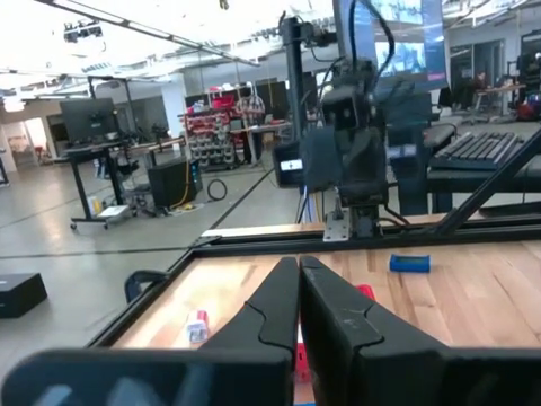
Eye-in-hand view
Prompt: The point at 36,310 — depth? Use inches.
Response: 96.0 inches

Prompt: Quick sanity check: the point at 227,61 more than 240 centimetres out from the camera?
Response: yes

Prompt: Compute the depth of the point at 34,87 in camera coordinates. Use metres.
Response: 5.053 metres

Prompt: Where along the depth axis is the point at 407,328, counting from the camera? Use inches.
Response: 2.5 inches

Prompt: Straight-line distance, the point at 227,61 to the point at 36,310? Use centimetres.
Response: 404.2 centimetres

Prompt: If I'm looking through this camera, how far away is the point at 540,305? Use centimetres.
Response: 46.1 centimetres

